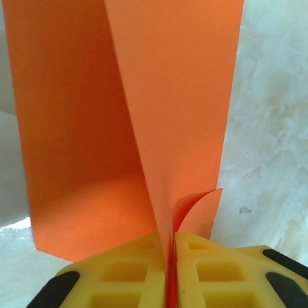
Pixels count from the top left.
Input: How far is the paper plane at (x=126, y=101) from where the fingertips are? In centimeters, please.
Output: 5.5 cm
